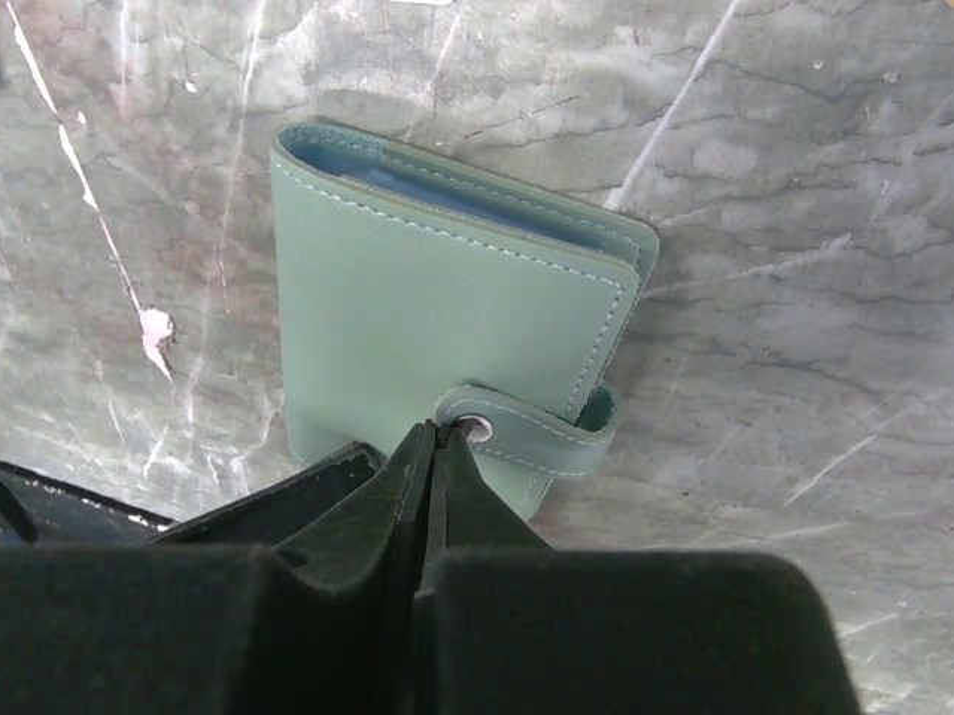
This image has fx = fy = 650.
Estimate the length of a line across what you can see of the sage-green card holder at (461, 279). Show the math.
Physical size ≈ 7.3 cm
Opposite edges: (279, 281), (605, 367)
Size in the image = √((605 - 279)² + (367 - 281)²) = 337 px
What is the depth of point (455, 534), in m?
0.082
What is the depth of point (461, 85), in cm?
11.8
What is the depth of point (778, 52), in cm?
9.8
